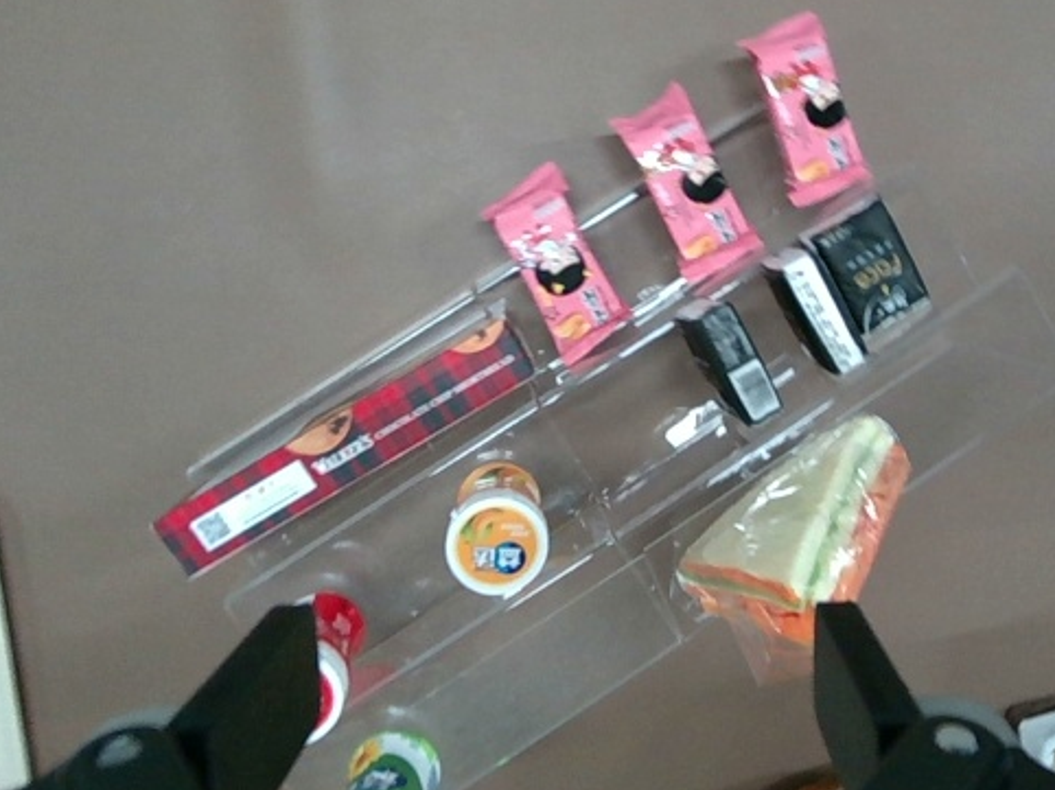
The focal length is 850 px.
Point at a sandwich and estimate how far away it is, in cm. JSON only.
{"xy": [804, 539], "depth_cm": 40.3}
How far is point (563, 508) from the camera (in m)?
0.621
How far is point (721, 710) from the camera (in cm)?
65.4
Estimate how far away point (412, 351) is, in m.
0.598
